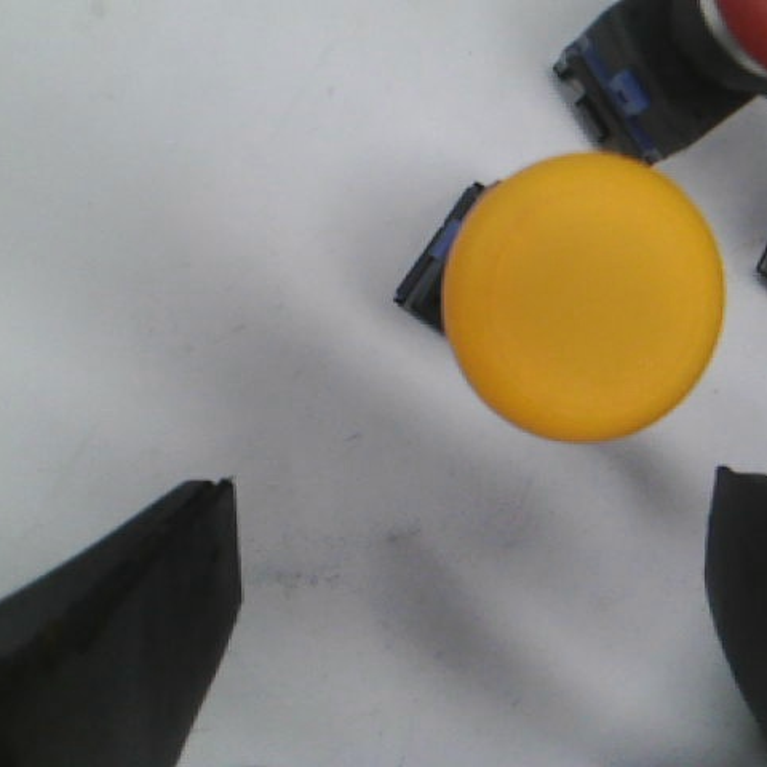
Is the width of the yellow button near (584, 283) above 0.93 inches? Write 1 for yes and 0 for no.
1
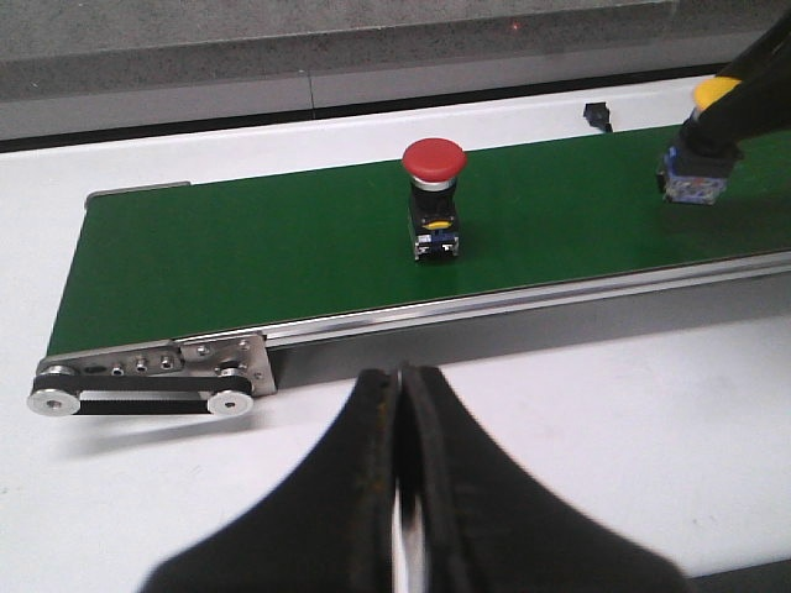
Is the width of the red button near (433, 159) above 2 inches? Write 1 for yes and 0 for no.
0
